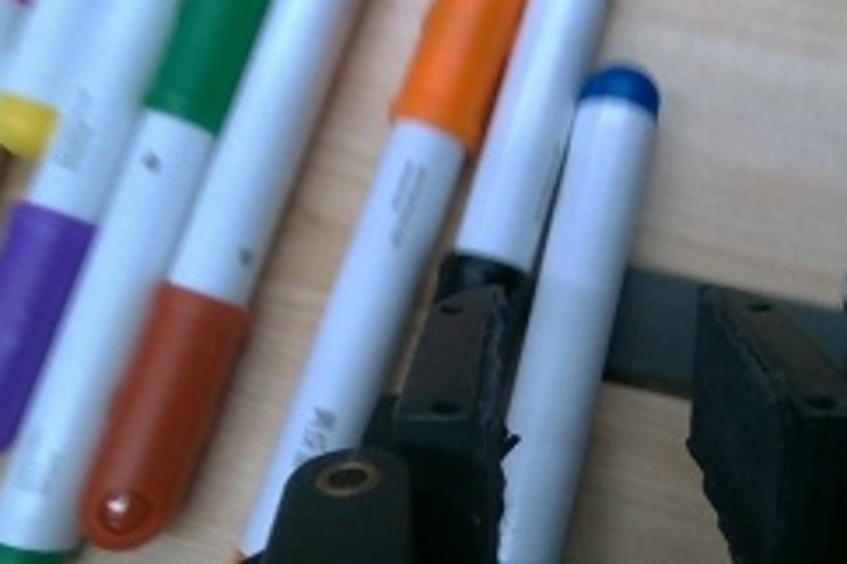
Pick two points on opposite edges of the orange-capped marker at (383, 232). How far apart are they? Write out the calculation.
True span ≈ 1.4 cm
Edges: (357, 223), (433, 250)
Span in the image = √((433 - 357)² + (250 - 223)²) = 81 px
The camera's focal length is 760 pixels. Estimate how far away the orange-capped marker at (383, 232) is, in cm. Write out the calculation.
Distance from the camera = focal length × true span / span in the image = 760 × 1.4 / 81 = 13.1 cm
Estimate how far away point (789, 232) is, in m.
0.145
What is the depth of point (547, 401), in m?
0.131
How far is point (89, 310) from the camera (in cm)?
13.6
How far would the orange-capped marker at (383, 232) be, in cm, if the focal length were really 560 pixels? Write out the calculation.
Distance from the camera = focal length × true span / span in the image = 560 × 1.4 / 81 = 9.7 cm
